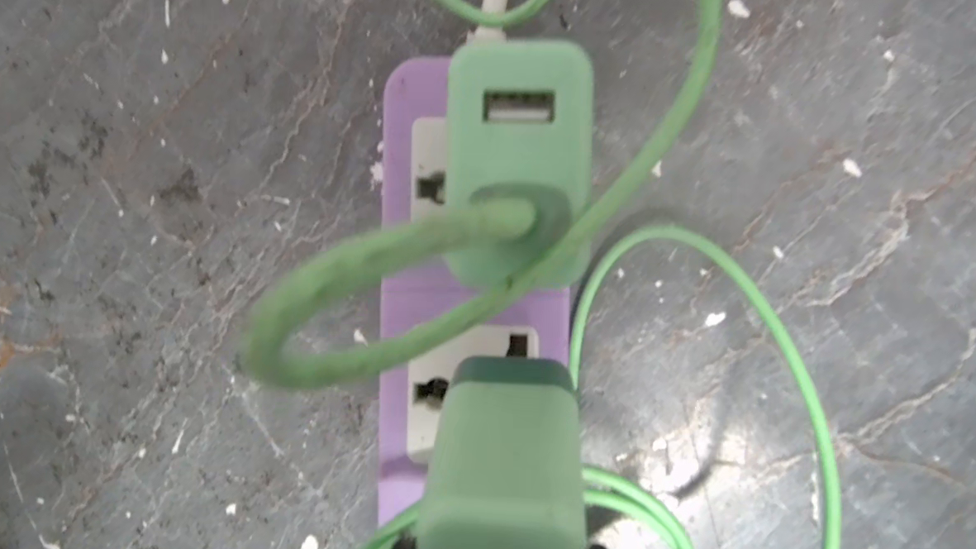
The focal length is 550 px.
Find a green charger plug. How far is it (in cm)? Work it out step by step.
Location: (520, 88)
Edges: (447, 163), (590, 166)
Span in pixels = sqrt((590 - 447)**2 + (166 - 163)**2) = 143 px
Physical span ~ 2.5 cm
Depth = focal length * physical span / span in pixels = 550 * 2.5 / 143 = 9.6 cm
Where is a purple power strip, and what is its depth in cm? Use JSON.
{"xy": [421, 290], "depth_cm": 14.3}
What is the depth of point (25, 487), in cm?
17.9
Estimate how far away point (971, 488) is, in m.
0.168
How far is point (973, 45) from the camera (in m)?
0.166
